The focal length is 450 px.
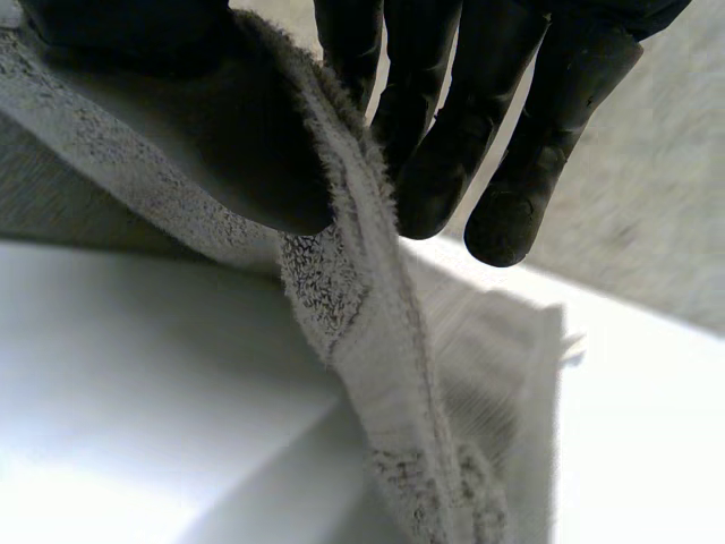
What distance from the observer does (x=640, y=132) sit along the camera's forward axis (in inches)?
19.19

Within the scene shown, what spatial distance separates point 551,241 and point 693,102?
201 millimetres

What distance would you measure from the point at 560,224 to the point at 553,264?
5.0 centimetres

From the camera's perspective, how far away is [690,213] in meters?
0.479

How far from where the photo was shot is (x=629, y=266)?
0.518 metres

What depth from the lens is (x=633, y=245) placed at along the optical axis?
1.676 ft

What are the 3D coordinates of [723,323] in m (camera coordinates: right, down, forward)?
(0.397, 0.060, 0.481)

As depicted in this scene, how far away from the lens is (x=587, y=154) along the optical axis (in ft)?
1.699

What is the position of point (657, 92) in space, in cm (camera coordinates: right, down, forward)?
(32.0, -18.8, 47.3)

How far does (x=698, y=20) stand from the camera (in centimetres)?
44.6

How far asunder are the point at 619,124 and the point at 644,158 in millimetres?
47

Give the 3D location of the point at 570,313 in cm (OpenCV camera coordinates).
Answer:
(21.6, 4.6, 45.3)

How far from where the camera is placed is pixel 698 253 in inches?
18.94

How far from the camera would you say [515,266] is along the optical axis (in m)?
0.561

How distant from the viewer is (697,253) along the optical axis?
18.97 inches
